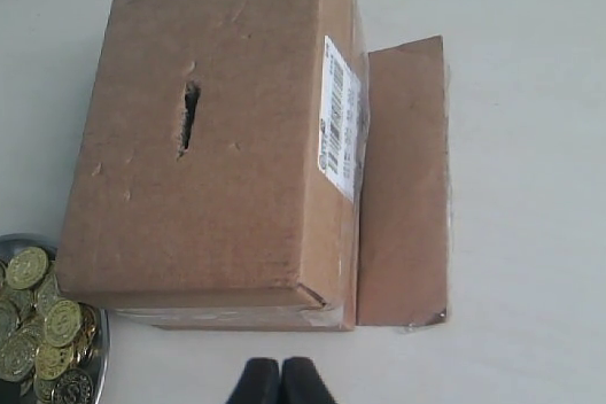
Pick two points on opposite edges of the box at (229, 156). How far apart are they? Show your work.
True span ~ 15.3 cm
Edge pixels: (81, 146), (362, 165)
Span in pixels = sqrt((362 - 81)**2 + (165 - 146)**2) = 282 px
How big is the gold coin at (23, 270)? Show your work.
True span ~ 3.5 cm
Edge pixels: (7, 282), (46, 255)
Span in pixels = sqrt((46 - 7)**2 + (282 - 255)**2) = 47 px
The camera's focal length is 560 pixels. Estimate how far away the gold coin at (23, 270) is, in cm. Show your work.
Depth = focal length * true span / span in pixels = 560 * 3.5 / 47 = 41.7 cm
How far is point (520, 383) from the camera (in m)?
0.29
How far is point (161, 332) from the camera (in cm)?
37.3
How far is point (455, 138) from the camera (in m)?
0.35
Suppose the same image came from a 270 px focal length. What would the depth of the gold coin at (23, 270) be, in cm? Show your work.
Depth = focal length * true span / span in pixels = 270 * 3.5 / 47 = 20.1 cm
